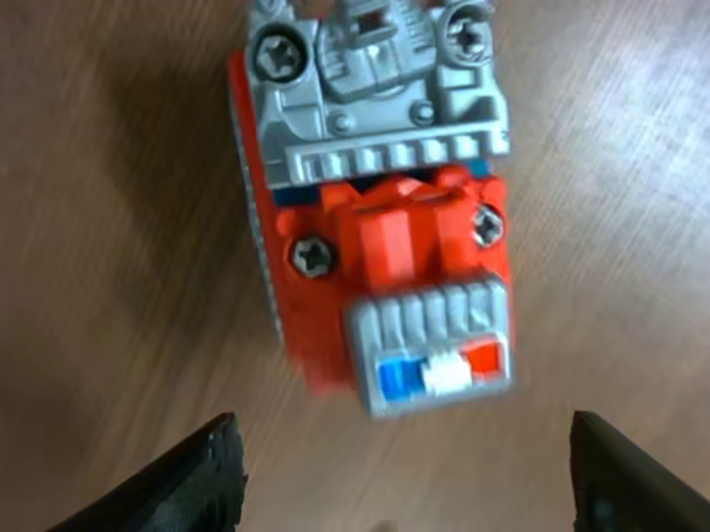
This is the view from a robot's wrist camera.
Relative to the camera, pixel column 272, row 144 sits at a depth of 10 cm.
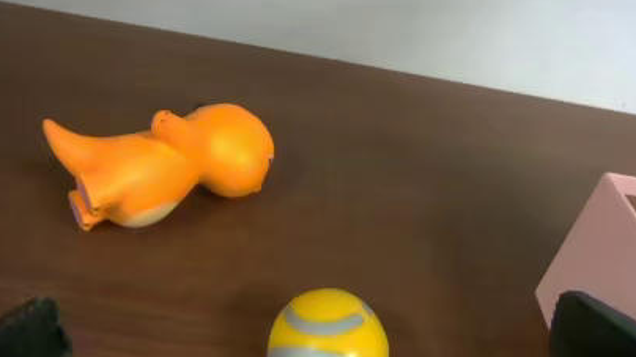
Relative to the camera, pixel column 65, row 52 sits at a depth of 52 cm.
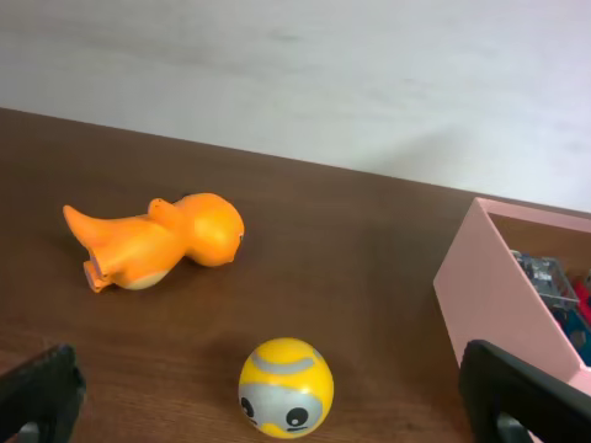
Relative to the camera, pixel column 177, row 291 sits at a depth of 34 cm.
